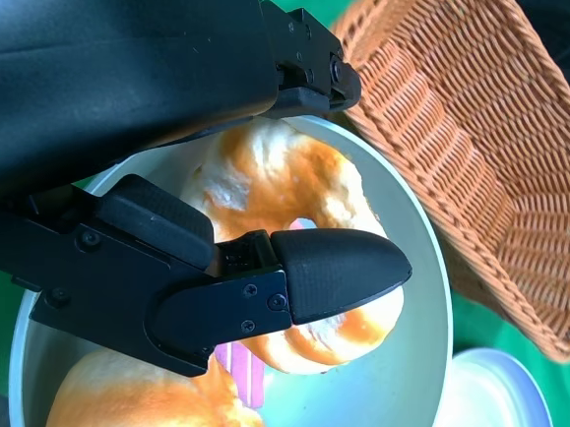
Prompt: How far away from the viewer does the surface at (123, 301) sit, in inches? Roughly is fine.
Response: ~3 in.

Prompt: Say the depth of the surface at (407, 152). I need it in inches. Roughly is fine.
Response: ~9 in.

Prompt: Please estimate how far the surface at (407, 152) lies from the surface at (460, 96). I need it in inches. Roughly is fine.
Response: ~7 in.

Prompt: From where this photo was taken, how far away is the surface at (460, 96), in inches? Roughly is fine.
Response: ~14 in.

